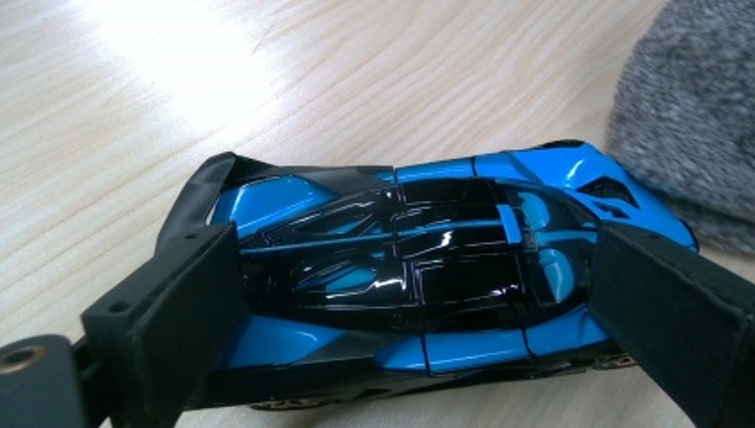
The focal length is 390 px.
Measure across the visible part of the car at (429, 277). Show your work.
Real size ≈ 5.9 cm
Endpoints: (425, 164), (433, 389)
Apparent size = √((433 − 425)² + (389 − 164)²) = 225 px
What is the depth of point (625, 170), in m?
0.126
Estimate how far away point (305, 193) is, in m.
0.098
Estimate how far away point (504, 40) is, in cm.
19.6
